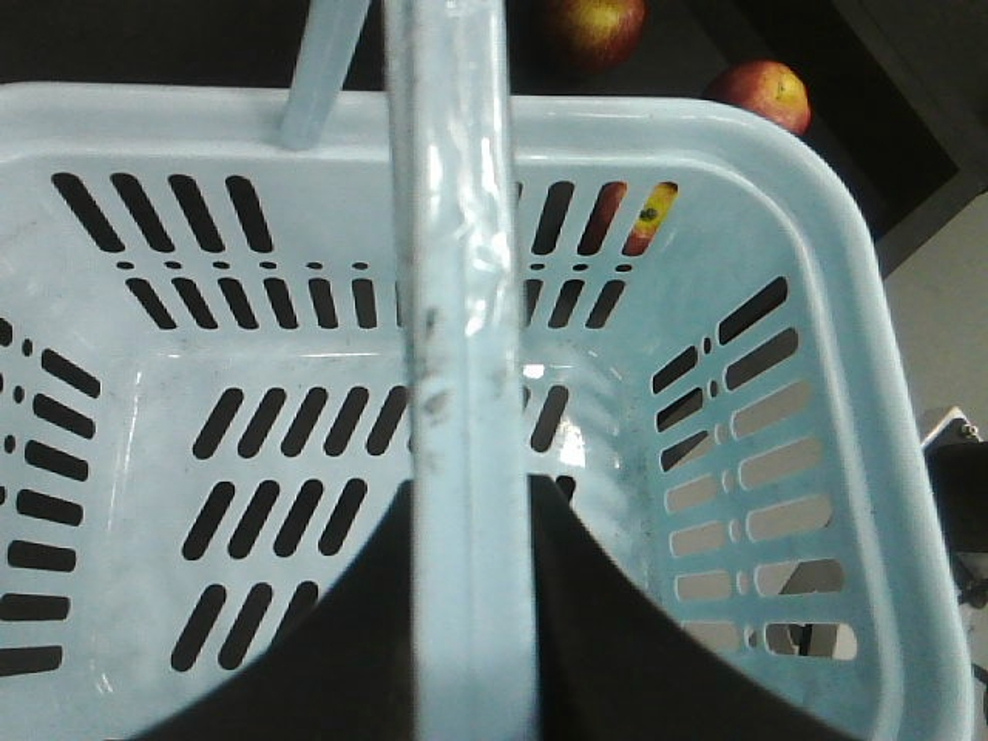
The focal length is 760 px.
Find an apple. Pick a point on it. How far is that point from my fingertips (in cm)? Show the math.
Where the fingertips would meet: at (475, 529), depth ~ 12.0 cm
Apple: at (766, 88), depth ~ 56.8 cm
Ahead = object depth - fingertip depth = 56.8 - 12.0 = 44.8 cm
Right of the fingertips ~ 21.6 cm
Down from the fingertips ~ -21.6 cm
Distance = sqrt(ahead**2 + right**2 + down**2) = sqrt(44.8**2 + 21.6**2 + (-21.6)**2) = 54.2 cm
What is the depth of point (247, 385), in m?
0.333
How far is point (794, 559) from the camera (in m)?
0.231
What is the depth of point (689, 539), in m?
0.307
